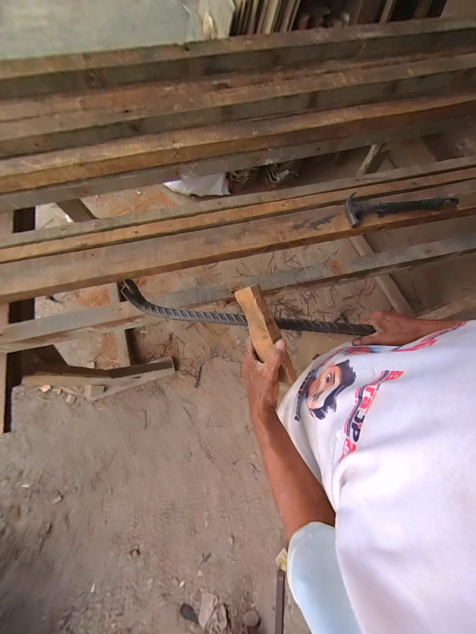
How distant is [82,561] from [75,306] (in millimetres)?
1284

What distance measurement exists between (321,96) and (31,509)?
82.43 inches

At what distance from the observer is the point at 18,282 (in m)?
0.587

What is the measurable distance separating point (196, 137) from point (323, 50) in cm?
50.2

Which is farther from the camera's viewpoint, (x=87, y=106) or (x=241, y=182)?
(x=241, y=182)

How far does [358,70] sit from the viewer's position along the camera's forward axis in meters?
0.726

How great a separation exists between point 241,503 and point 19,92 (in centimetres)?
178.1

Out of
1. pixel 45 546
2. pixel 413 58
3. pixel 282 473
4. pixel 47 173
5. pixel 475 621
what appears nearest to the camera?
pixel 475 621

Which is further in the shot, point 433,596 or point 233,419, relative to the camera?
point 233,419

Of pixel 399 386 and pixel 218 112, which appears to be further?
pixel 218 112

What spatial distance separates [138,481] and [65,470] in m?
0.373

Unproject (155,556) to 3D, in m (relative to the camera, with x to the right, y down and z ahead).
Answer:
(-0.389, 1.128, 1.077)

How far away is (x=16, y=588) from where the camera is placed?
1012 mm

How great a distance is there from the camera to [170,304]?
0.566 meters

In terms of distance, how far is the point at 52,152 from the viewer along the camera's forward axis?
64.9 cm

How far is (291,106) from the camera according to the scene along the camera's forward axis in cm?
71.5

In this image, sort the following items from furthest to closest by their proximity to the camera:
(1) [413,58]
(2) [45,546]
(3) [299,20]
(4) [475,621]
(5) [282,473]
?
(3) [299,20]
(2) [45,546]
(1) [413,58]
(5) [282,473]
(4) [475,621]

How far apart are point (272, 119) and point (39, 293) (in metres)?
0.852

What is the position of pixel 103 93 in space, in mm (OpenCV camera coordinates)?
(-392, -651, 666)

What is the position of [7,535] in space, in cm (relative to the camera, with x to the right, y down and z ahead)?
(-107.0, 101.6, 106.1)

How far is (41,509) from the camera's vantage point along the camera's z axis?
110.8 cm

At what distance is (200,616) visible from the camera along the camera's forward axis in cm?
101.2

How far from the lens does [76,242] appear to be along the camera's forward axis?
2.152ft
